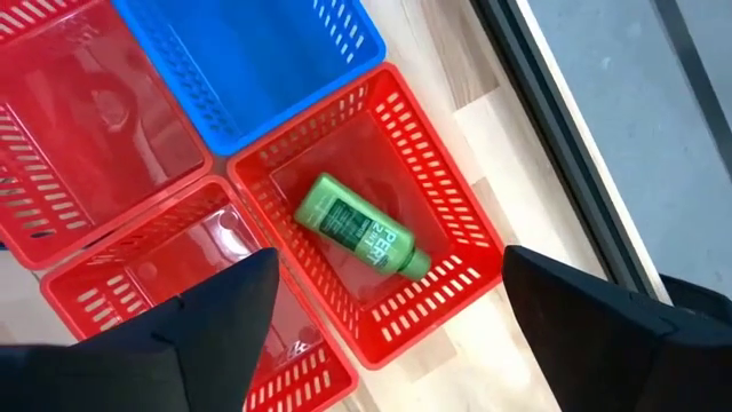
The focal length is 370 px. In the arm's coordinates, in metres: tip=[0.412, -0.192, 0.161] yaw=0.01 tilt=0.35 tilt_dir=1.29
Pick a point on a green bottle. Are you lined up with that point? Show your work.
Green bottle: at (334, 212)
Going straight down, the gripper lands at: (358, 228)
Offset right in the image ≈ -0.016 m
Offset up in the image ≈ 0.011 m
Image right, in the arm's axes = (cos(yaw), sin(yaw)) = (cos(0.01), sin(0.01)) = (1.000, 0.010)
Image up, in the arm's axes = (-sin(yaw), cos(yaw)) = (-0.010, 1.000)
Move = offset right × image right + offset up × image up = -0.016 × (1.000, 0.010) + 0.011 × (-0.010, 1.000) = (-0.016, 0.011) m
Target = tip + move = (0.412, -0.192) + (-0.016, 0.011) = (0.396, -0.181) m
Distance to move = √((-0.016)² + 0.011²) = 0.019 m
Lined up (within 0.02 m)? 0.019 < 0.02, so yes
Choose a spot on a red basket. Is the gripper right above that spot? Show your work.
Red basket: at (364, 137)
Going straight down, the gripper lands at: (358, 228)
Offset right in the image ≈ 0.007 m
Offset up in the image ≈ 0.063 m
Image right, in the arm's axes = (cos(yaw), sin(yaw)) = (cos(0.01), sin(0.01)) = (1.000, 0.010)
Image up, in the arm's axes = (-sin(yaw), cos(yaw)) = (-0.010, 1.000)
Move = offset right × image right + offset up × image up = 0.007 × (1.000, 0.010) + 0.063 × (-0.010, 1.000) = (0.006, 0.063) m
Target = tip + move = (0.412, -0.192) + (0.006, 0.063) = (0.418, -0.129) m
Distance to move = √(0.006² + 0.063²) = 0.063 m
Lined up (within 0.02 m)? 0.063 ≥ 0.02, so no
